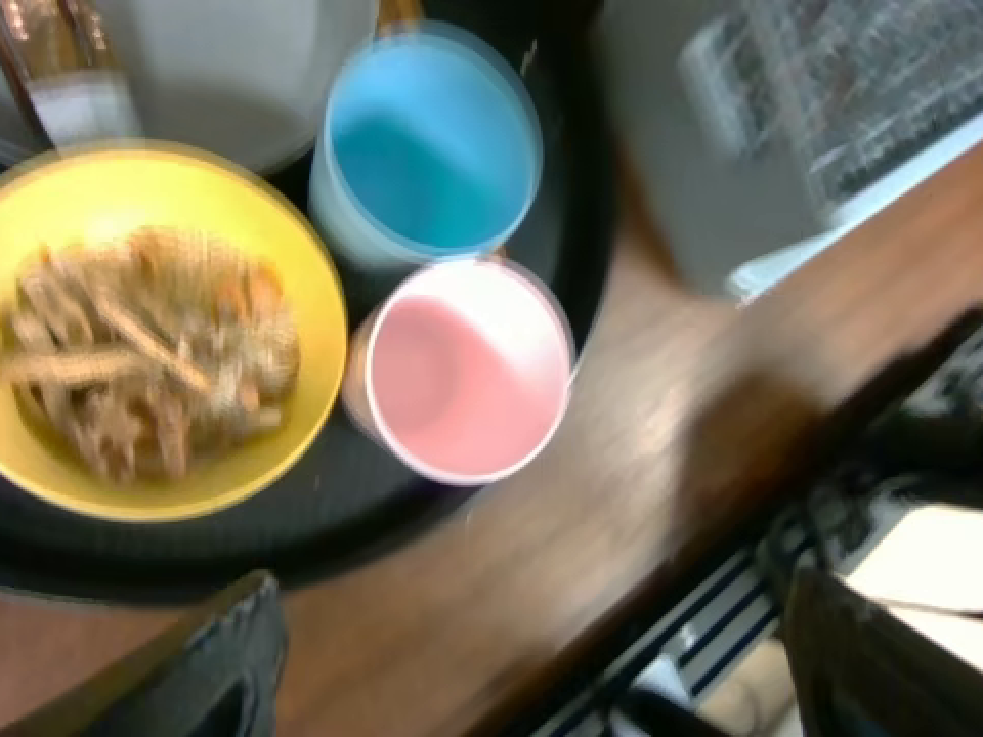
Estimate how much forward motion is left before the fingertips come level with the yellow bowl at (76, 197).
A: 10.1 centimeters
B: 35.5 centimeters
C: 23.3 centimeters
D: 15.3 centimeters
D
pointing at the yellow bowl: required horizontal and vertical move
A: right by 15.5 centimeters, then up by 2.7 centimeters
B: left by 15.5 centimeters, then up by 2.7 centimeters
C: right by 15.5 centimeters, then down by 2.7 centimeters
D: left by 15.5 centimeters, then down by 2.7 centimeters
B
